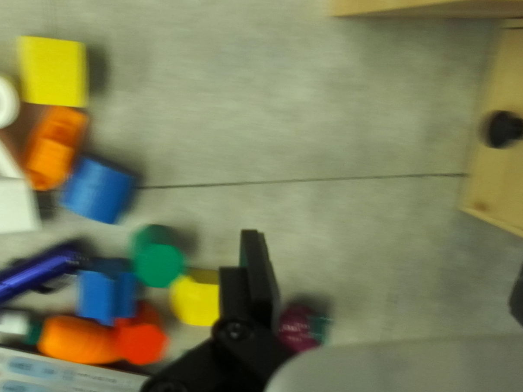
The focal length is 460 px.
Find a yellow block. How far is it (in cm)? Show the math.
Pixel: (52, 57)
Edges: (51, 105), (55, 39)
Apparent size = sqrt((55 - 51)^2 + (105 - 39)^2) = 66 px
Real size ≈ 3.9 cm
Depth = focal length * real size / apparent size = 460 * 3.9 / 66 = 27.2 cm
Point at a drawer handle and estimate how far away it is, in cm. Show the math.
Pixel: (507, 127)
Edges: (507, 111), (507, 147)
Apparent size = 147 - 111 = 36 px
Real size ≈ 2.8 cm
Depth = focal length * real size / apparent size = 460 * 2.8 / 36 = 35.8 cm
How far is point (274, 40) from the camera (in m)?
0.35
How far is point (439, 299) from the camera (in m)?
0.49
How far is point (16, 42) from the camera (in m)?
0.31
